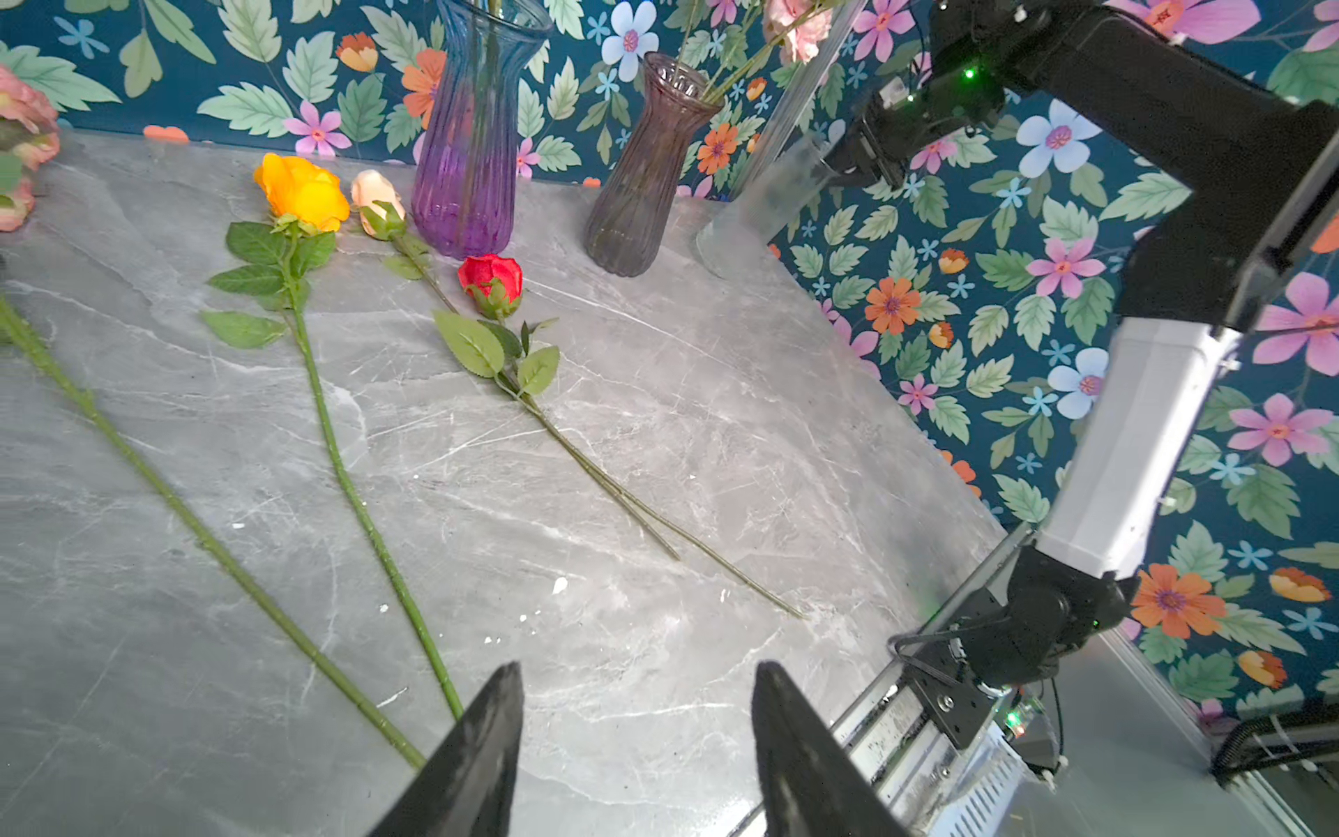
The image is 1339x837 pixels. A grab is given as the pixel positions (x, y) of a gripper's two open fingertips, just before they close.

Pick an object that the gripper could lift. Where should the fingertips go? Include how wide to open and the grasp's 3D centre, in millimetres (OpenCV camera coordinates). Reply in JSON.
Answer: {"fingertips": [[501, 391], [570, 372]], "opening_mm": 74, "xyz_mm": [-98, -37, 434]}

